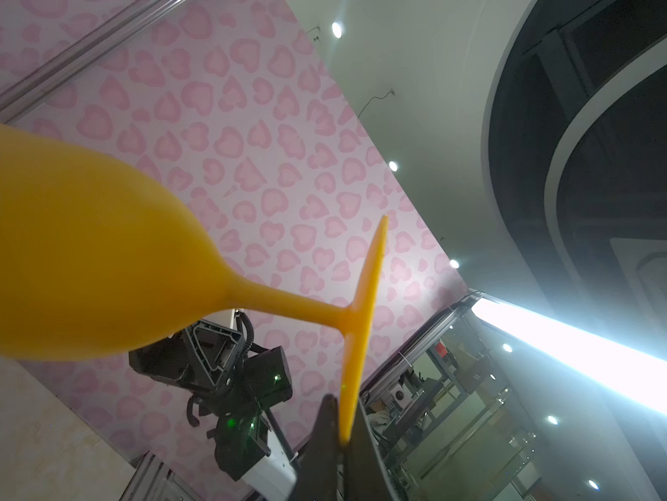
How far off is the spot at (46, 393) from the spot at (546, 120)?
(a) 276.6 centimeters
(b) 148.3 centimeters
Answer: (a)
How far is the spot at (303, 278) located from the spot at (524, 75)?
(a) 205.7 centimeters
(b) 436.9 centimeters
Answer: (a)
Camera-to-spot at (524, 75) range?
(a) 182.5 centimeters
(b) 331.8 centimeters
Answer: (a)
